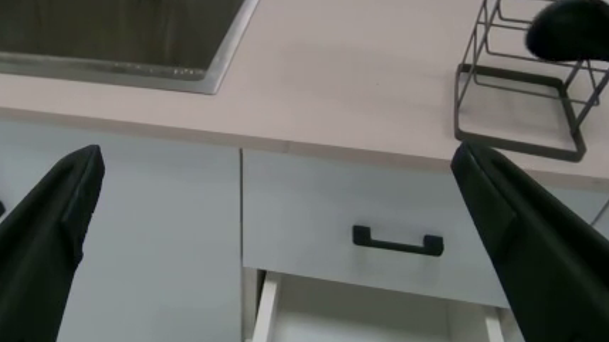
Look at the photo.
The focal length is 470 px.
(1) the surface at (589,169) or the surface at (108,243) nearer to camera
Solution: The surface at (589,169)
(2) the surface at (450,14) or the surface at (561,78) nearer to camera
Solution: The surface at (561,78)
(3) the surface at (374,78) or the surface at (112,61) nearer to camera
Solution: The surface at (374,78)
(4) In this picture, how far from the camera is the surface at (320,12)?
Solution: 725 millimeters
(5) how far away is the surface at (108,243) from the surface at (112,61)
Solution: 439 millimeters
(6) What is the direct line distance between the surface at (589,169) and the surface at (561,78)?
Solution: 174 millimeters
